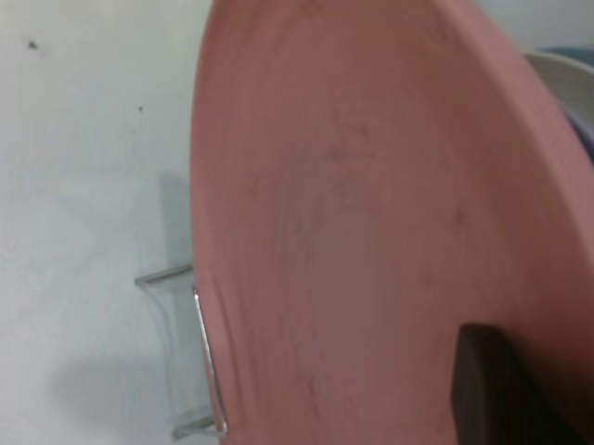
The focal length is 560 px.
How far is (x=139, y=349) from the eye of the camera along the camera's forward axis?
1.050 ft

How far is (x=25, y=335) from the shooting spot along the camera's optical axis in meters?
0.299

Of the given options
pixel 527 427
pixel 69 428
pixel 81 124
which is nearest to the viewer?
pixel 527 427

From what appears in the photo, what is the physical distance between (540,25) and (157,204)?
0.400m

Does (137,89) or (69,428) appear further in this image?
(137,89)

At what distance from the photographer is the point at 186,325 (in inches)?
13.11

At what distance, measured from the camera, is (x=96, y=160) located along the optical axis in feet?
1.093

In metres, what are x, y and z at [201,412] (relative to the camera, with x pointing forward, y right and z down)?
(0.326, -0.052, 0.106)

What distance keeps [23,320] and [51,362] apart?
2.6cm

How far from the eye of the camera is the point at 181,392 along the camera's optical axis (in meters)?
0.324

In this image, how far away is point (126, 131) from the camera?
0.344m

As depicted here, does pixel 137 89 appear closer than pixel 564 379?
No

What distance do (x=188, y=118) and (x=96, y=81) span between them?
0.058 meters

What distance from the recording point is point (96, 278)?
31.9 cm

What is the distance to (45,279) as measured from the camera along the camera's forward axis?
0.309 meters

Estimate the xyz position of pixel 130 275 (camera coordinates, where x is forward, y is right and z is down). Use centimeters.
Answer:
(32.7, -9.3, 2.8)

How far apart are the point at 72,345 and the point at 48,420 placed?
0.039 metres

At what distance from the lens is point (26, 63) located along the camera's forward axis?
32.9cm

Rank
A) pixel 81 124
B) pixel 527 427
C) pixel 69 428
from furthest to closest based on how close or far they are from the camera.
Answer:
pixel 81 124, pixel 69 428, pixel 527 427

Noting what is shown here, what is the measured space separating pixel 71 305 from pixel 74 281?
0.52 inches

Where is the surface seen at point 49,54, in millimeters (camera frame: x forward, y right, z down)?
(335, -143, -102)

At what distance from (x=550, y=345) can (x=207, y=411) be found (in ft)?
0.851

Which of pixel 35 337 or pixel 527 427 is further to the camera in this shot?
pixel 35 337
